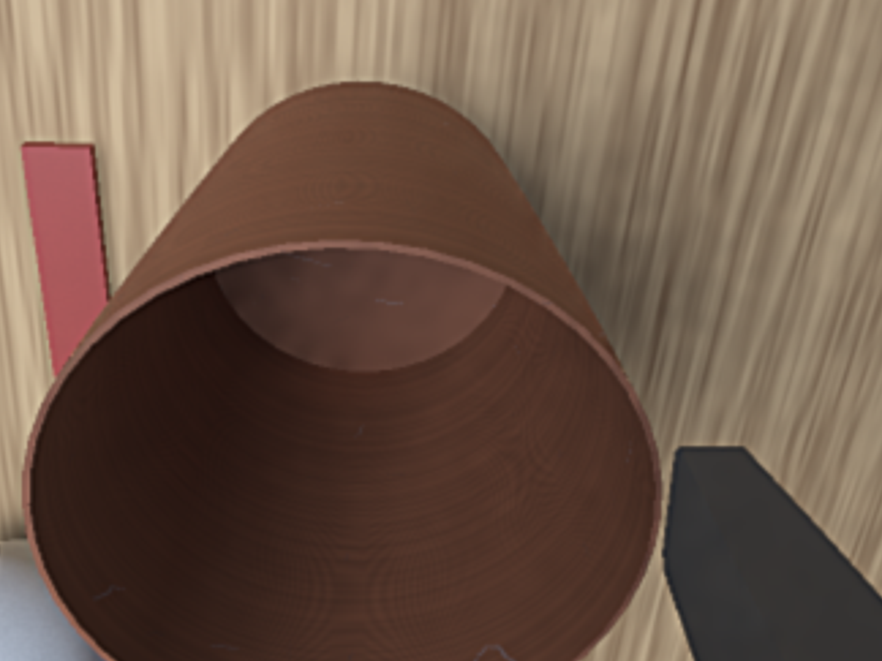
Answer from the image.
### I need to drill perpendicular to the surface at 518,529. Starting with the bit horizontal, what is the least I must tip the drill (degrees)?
Around 4 degrees.

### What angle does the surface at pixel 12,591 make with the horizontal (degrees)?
Around 79 degrees.

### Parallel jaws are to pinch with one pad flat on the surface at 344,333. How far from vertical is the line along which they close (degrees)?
Around 0 degrees.

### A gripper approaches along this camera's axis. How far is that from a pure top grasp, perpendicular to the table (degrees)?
Around 30 degrees.

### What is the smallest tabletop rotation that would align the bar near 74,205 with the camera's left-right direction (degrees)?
Around 87 degrees.

